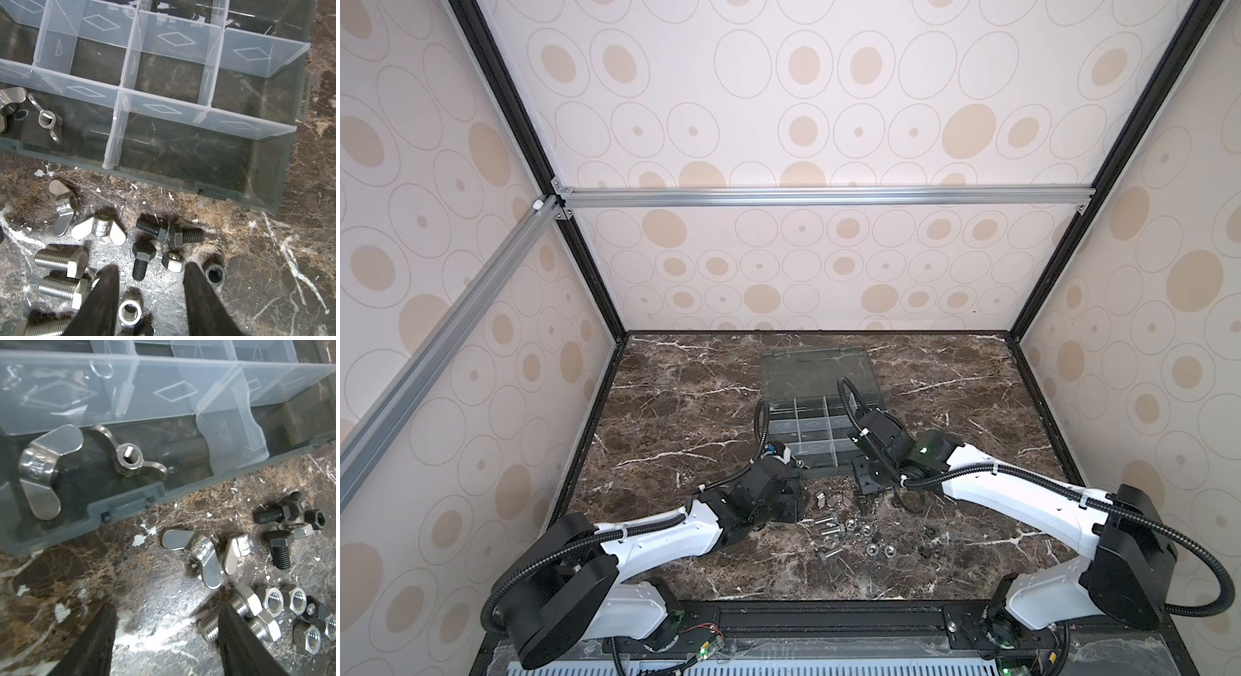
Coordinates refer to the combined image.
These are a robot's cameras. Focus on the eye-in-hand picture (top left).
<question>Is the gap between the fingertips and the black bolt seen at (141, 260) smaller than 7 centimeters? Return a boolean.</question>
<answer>False</answer>
